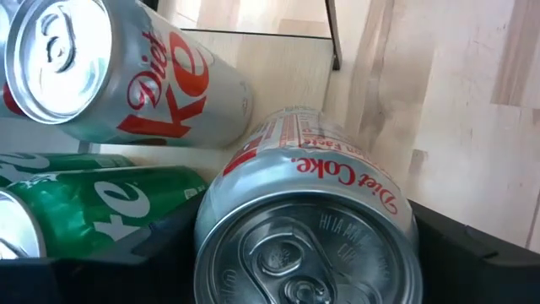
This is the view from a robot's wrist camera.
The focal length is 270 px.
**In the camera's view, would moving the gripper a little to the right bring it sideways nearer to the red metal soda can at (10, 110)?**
no

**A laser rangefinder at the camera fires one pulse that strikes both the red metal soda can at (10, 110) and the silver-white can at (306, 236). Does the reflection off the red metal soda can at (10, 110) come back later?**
yes

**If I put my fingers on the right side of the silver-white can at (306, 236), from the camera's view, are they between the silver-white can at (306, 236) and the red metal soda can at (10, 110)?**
no

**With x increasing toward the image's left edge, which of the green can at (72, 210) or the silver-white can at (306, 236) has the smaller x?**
the silver-white can

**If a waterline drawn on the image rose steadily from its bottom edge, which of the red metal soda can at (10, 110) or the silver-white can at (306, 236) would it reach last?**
the red metal soda can

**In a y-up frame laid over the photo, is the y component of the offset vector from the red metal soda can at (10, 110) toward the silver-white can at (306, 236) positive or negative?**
negative

